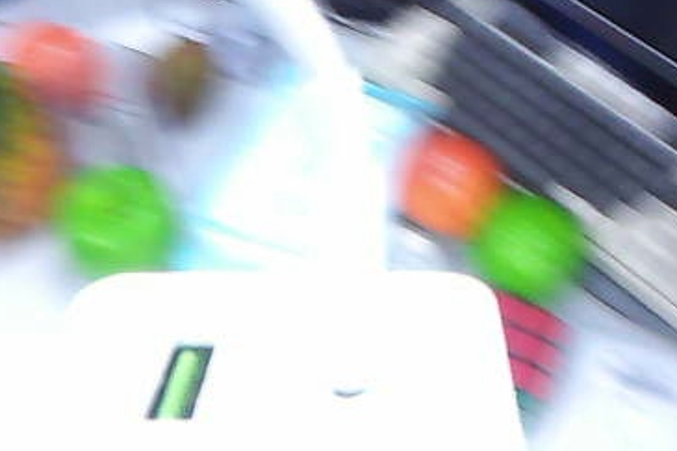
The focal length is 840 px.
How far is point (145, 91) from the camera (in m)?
0.645
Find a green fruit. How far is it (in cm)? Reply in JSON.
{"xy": [529, 249], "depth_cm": 55.9}
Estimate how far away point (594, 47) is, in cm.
69.9
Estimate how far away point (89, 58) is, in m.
0.622
